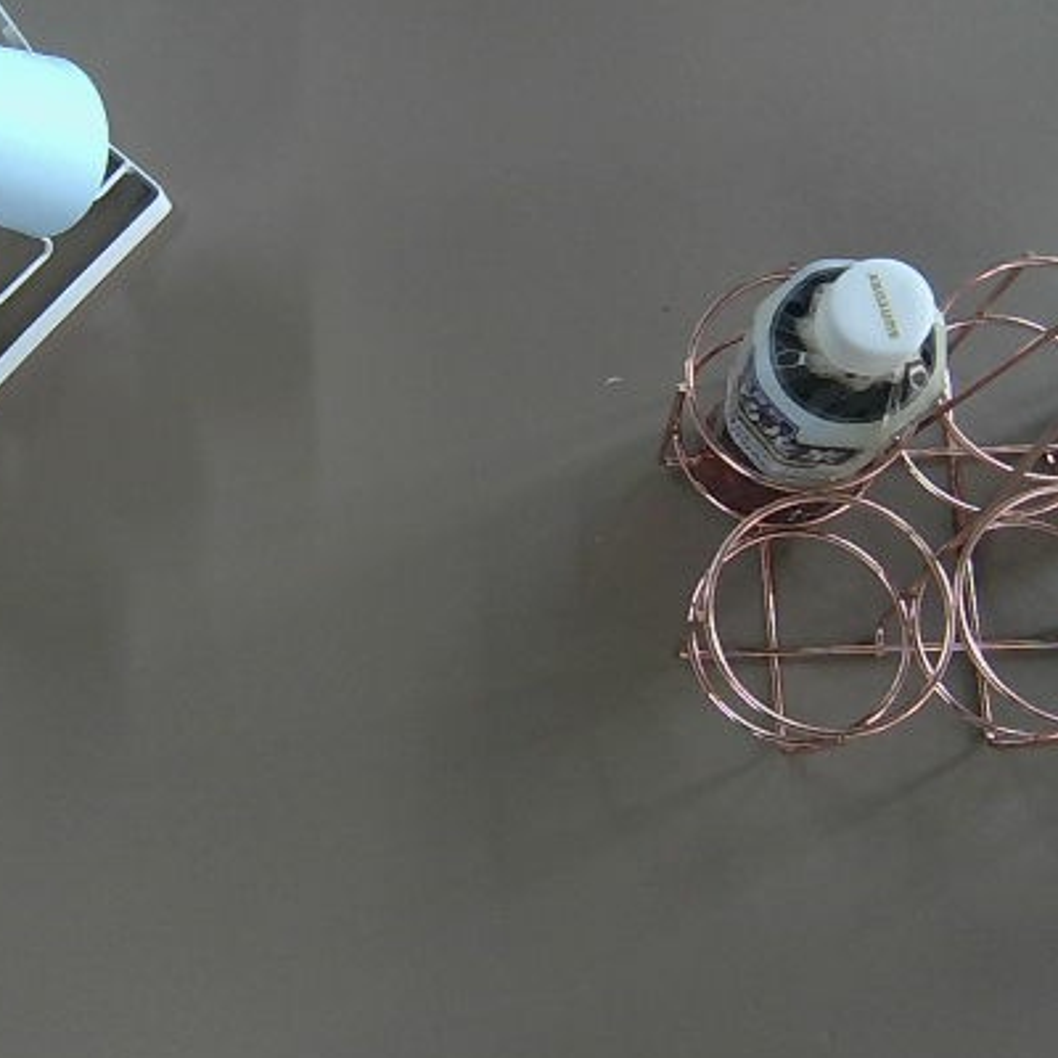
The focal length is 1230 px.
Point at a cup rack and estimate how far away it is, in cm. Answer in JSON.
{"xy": [1040, 596], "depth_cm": 54.0}
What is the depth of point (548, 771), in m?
0.54
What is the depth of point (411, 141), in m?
0.61
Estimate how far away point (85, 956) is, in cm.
53.4
